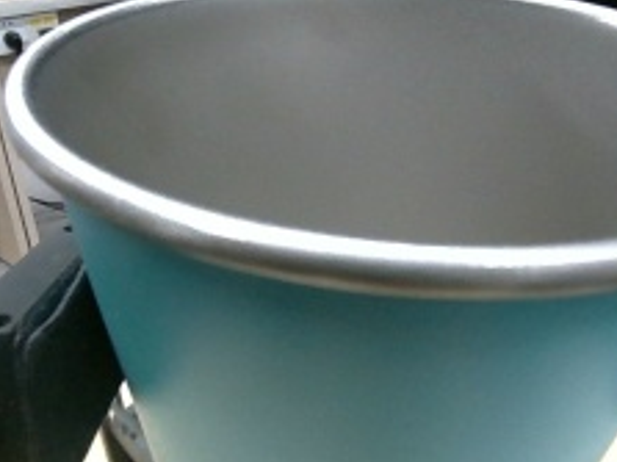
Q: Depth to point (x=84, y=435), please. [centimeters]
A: about 8.1 centimeters
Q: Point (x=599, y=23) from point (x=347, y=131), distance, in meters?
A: about 0.050 meters
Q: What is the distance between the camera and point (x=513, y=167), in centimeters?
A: about 10.8 centimeters
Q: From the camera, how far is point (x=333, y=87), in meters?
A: about 0.116 meters
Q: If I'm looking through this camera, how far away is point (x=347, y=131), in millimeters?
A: about 121 millimeters
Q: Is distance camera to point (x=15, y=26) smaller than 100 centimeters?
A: nope
